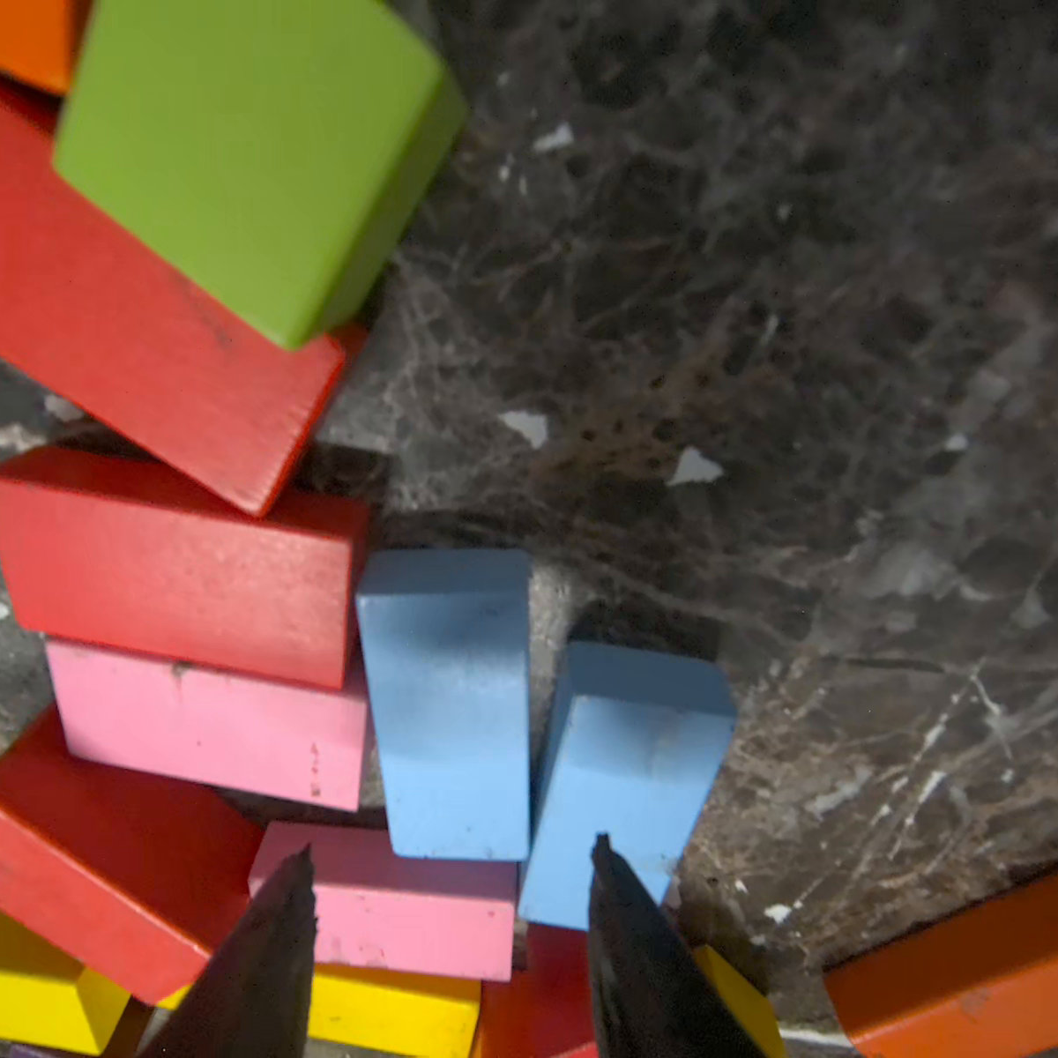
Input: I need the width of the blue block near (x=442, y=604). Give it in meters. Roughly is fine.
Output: My estimate is 0.03 meters.
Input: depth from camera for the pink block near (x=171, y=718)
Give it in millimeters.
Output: Roughly 113 millimeters.
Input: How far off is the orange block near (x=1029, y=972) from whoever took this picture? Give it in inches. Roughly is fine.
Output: 5 inches or so.
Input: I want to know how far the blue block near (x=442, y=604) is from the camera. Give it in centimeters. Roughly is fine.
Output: 10 centimeters.
